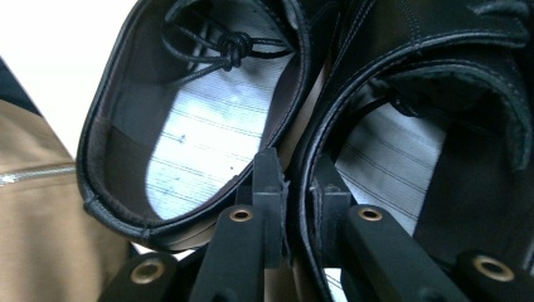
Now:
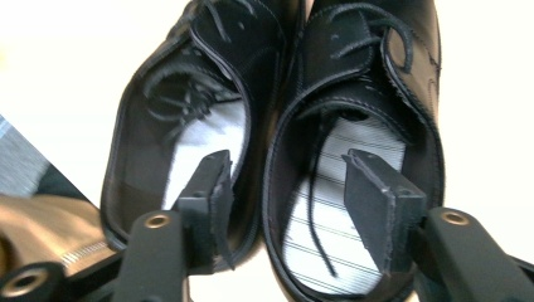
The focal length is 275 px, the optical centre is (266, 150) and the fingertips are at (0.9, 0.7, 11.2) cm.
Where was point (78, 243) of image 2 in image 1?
[21, 165]
